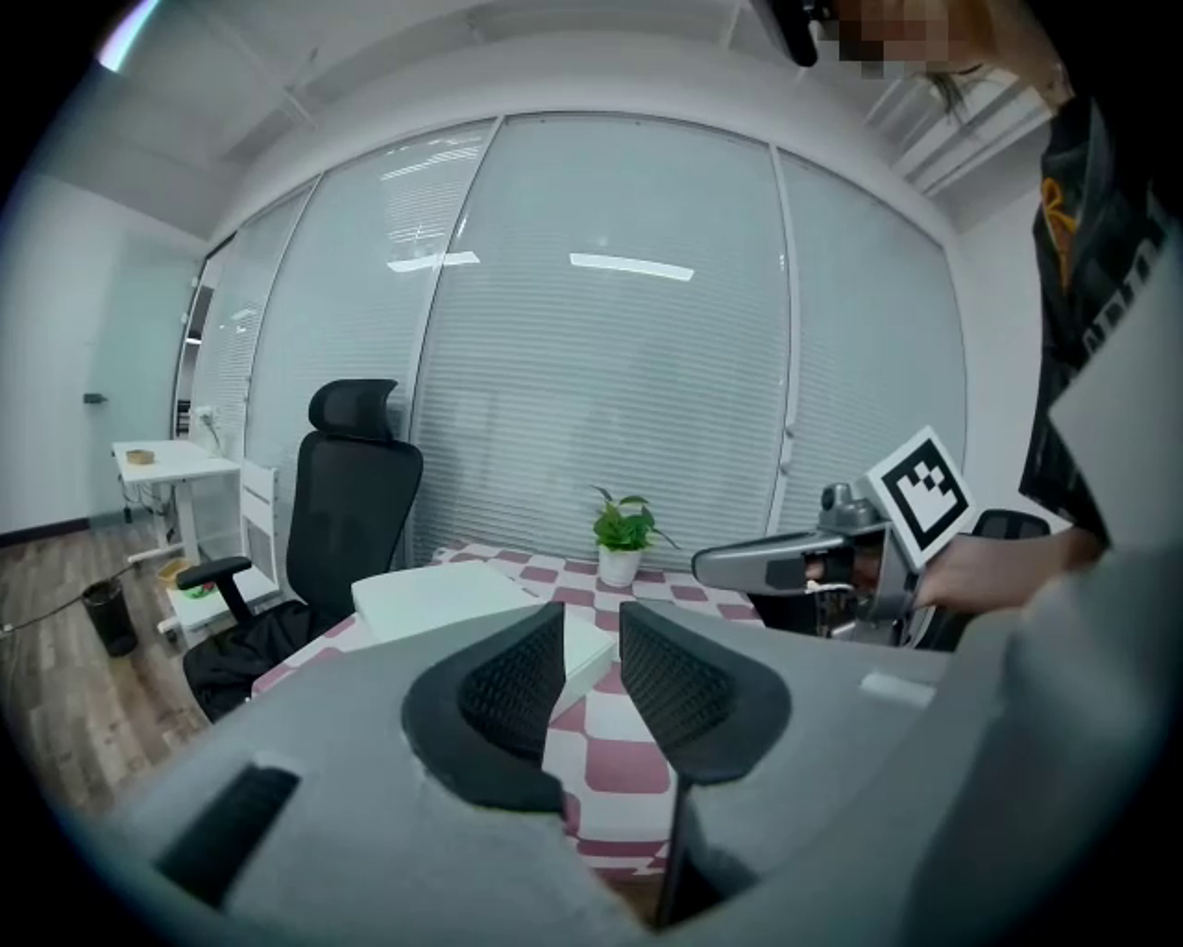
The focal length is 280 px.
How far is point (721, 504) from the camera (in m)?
0.723
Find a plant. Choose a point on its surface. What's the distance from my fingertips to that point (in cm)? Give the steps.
Where the fingertips would meet: at (611, 595), depth ≈ 11.0 cm
Plant: at (618, 531), depth ≈ 62.4 cm
Forward = object depth − fingertip depth = 62.4 − 11.0 = 51.4 cm
Right of the fingertips ≈ 5.1 cm
Down from the fingertips ≈ 9.3 cm
Distance = √(forward² + right² + down²) = √(51.4² + 5.1² + 9.3²) = 52.5 cm
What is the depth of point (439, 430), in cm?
75.9
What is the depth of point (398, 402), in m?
0.735
